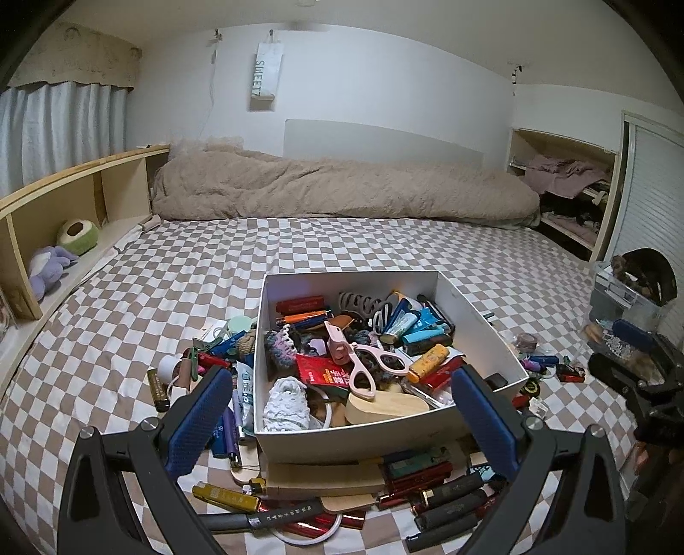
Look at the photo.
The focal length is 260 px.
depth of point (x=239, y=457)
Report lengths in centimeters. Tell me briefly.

The estimated depth of point (x=239, y=457) from the camera is 23.1 cm.

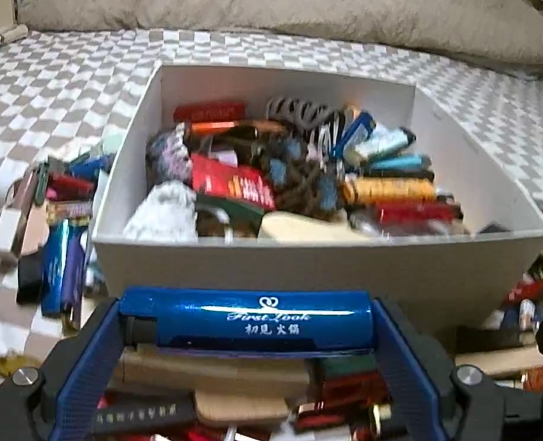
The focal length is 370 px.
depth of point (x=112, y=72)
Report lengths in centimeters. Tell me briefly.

The estimated depth of point (x=112, y=72) from the camera is 60.0 cm.

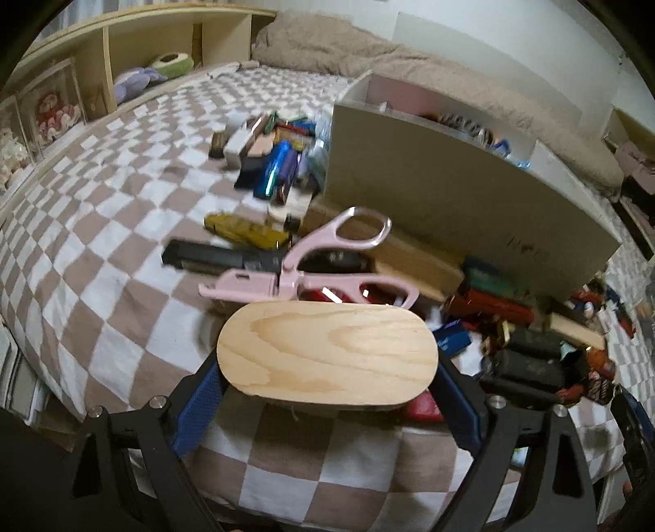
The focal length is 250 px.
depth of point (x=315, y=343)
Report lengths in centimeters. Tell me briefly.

The estimated depth of point (x=315, y=343) from the camera is 9.4 cm.

